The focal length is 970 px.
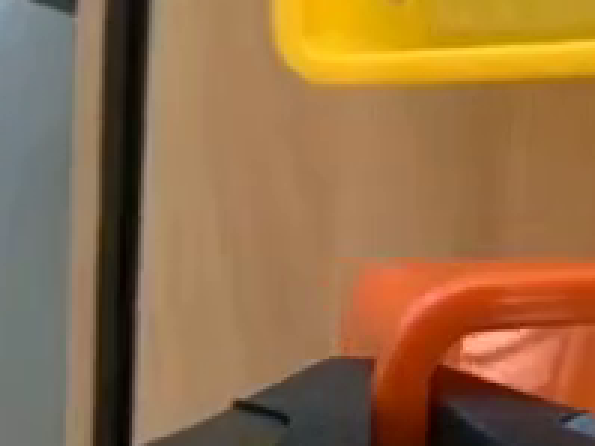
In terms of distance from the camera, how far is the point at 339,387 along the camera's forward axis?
9.3cm

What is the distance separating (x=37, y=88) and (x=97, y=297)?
0.968m

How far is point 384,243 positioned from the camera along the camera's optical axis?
20.6cm

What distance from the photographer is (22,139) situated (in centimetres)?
117.1

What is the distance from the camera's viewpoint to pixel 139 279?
0.221m

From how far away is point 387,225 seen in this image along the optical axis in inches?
8.10

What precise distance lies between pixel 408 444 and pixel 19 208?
1.142 m

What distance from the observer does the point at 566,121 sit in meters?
0.197

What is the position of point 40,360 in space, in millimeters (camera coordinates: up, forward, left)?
(-167, 1169, 312)

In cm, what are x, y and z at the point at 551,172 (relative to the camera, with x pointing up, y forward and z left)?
(1.0, 19.8, -5.2)

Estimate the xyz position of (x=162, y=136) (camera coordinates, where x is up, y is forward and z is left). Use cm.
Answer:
(1.9, 21.9, 3.0)

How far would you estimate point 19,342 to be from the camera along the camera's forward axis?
117.7 cm

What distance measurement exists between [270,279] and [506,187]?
5.4cm

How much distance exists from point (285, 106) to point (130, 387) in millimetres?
79

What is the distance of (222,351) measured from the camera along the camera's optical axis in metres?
0.215

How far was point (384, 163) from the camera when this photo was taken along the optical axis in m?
0.206

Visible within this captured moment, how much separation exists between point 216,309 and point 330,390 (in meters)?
0.125
